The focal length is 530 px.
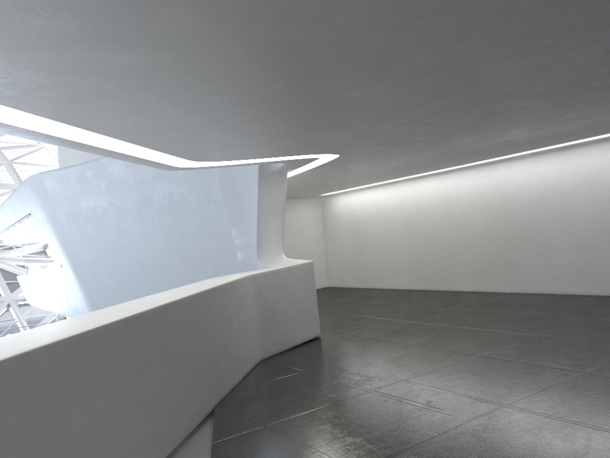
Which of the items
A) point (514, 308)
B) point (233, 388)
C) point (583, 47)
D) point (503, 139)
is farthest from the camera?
point (514, 308)

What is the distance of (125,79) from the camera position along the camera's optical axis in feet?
14.9

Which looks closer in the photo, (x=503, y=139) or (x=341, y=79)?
(x=341, y=79)

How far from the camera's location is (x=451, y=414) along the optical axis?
6283mm

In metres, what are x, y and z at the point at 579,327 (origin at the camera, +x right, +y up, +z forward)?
(5.24, -1.88, 10.06)

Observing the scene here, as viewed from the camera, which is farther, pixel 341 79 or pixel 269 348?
pixel 269 348

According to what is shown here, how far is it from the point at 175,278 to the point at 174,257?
68 centimetres

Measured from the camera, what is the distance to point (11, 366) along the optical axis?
3768 millimetres

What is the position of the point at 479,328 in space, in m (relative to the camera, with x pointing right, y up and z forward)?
(3.63, -2.06, 10.97)

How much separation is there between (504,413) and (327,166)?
7647 mm

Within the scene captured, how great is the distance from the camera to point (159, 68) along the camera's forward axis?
14.3 feet

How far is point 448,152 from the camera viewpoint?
12258 mm

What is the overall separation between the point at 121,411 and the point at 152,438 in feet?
2.37

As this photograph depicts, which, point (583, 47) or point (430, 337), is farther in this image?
point (430, 337)

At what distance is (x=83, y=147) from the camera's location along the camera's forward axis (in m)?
6.85

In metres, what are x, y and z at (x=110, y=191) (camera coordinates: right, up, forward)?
(-6.77, 1.30, 18.39)

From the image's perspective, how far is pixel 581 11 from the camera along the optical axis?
4468mm

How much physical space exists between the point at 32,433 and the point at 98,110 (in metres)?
3.05

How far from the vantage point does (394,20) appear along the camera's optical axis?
13.4 ft

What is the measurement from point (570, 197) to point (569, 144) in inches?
57.0

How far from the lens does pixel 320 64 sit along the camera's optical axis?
4.87 meters

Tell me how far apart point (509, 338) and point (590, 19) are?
6533mm

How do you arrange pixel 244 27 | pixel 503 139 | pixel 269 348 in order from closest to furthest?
pixel 244 27, pixel 269 348, pixel 503 139
